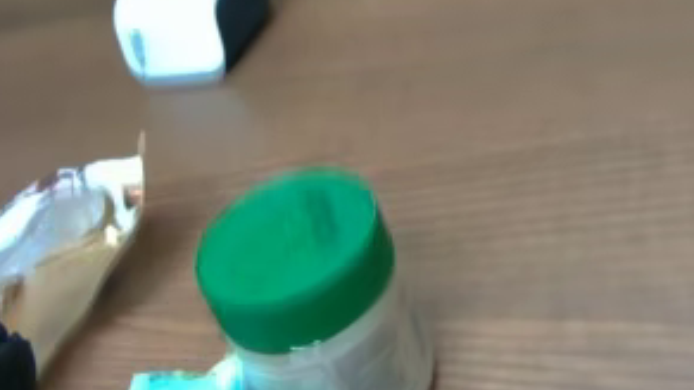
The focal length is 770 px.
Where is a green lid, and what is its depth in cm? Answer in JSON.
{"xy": [295, 250], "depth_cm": 25.3}
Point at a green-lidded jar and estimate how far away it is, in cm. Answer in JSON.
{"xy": [305, 298], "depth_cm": 23.8}
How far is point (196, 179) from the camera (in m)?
0.461
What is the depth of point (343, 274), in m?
0.242
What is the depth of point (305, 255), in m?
0.251
